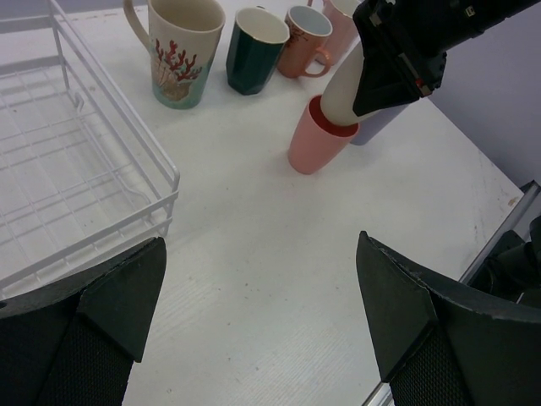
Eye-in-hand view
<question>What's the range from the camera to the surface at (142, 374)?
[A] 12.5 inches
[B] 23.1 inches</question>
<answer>[A]</answer>
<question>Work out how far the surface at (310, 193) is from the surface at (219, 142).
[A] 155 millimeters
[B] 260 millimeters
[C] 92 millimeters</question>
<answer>[A]</answer>
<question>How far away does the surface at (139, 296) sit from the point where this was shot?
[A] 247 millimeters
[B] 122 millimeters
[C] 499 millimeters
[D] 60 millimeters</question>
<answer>[B]</answer>
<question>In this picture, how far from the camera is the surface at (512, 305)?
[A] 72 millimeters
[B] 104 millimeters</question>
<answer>[A]</answer>
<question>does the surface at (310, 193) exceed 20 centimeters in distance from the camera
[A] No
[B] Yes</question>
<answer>[B]</answer>
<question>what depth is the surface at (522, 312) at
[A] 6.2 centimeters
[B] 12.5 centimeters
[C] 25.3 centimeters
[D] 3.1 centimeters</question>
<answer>[A]</answer>
